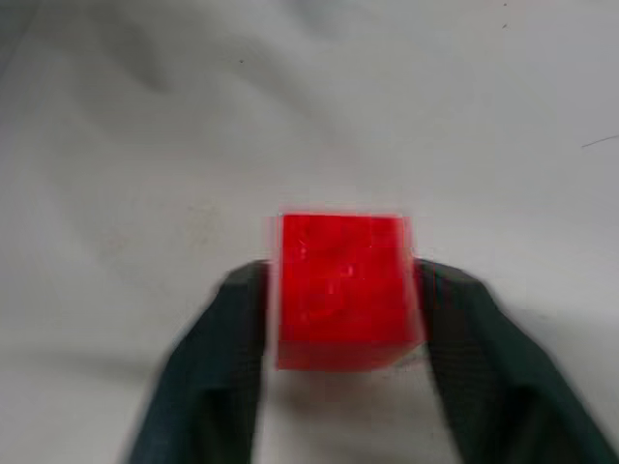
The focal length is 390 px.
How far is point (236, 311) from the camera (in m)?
0.075
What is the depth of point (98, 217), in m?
0.132
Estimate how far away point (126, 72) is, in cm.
16.0
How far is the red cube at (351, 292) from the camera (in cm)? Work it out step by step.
Real size ~ 3.3 cm
Edge pixels: (278, 290), (416, 294)
Size in the image = sqrt((416 - 278)**2 + (294 - 290)**2) = 138 px
Distance = focal length * real size / size in the image = 390 * 3.3 / 138 = 9.3 cm
